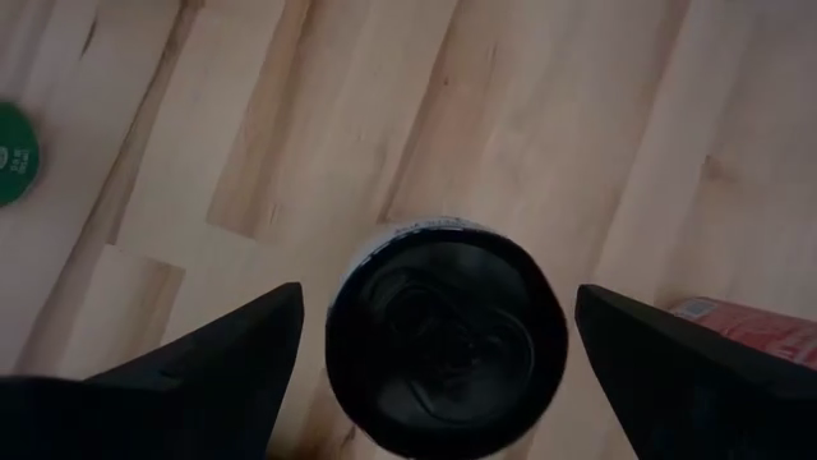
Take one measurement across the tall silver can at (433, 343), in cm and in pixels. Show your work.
Physical size ≈ 5.6 cm
Endpoints: (326, 343), (566, 343)
Size in the image = 566 - 326 = 240 px
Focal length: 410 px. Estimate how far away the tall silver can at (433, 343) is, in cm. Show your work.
Distance from the camera = focal length · physical size / size in the image = 410 · 5.6 / 240 = 9.6 cm
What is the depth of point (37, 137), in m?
0.224
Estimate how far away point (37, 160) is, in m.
0.216
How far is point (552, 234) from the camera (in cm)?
25.8
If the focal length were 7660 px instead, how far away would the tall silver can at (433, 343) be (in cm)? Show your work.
Distance from the camera = focal length · physical size / size in the image = 7660 · 5.6 / 240 = 178.7 cm
